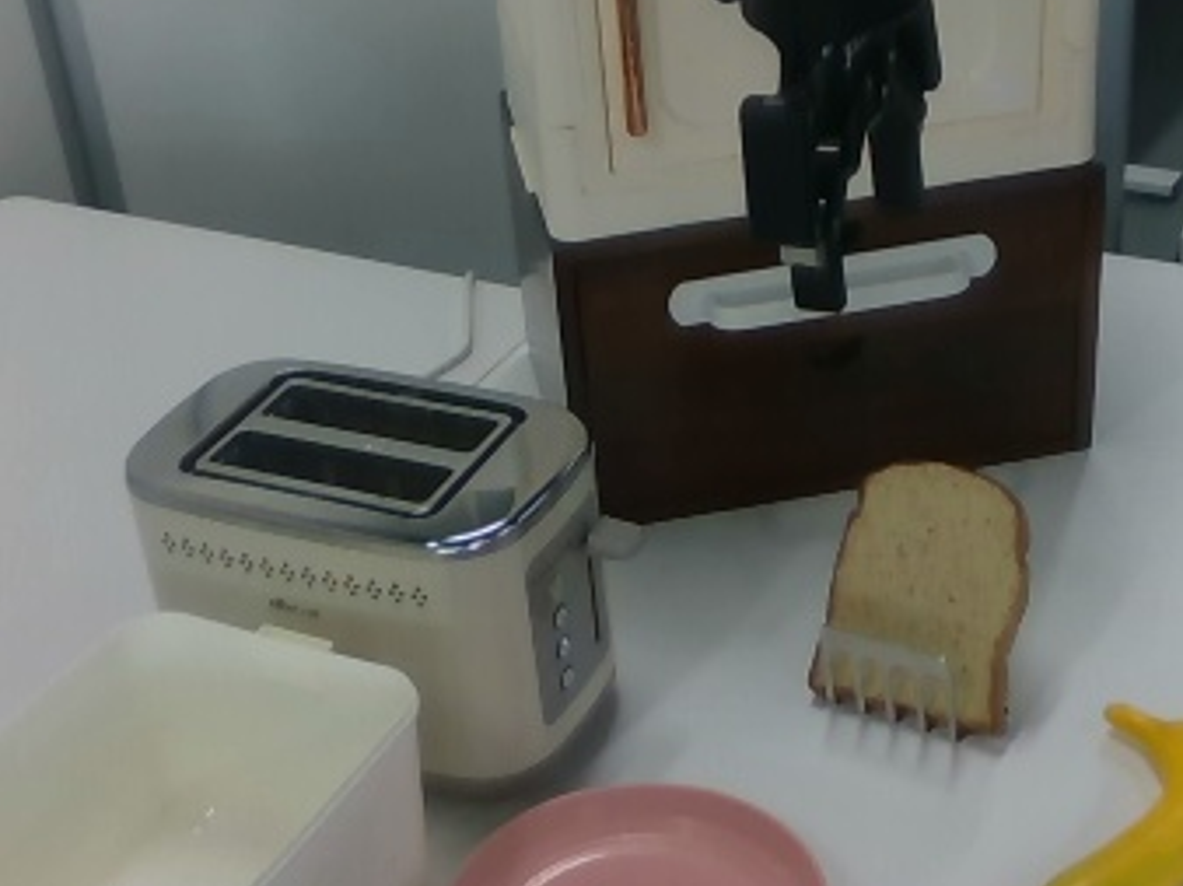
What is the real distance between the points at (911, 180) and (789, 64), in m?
0.12
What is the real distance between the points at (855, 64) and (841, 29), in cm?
3.4
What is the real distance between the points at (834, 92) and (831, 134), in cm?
2.1
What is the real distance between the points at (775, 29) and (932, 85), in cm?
12.5
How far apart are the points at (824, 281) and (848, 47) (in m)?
0.10
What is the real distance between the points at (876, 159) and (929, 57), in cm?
5.0
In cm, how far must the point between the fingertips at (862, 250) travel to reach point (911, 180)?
4.6
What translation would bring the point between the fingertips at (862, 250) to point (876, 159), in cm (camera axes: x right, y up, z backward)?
0.9, 4.3, -2.2
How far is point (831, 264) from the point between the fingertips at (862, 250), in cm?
5.5
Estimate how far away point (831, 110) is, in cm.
84.6
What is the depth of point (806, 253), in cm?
87.2
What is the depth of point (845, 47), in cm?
84.7
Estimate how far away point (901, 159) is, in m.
0.94
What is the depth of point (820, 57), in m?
0.83
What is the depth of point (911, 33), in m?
0.92
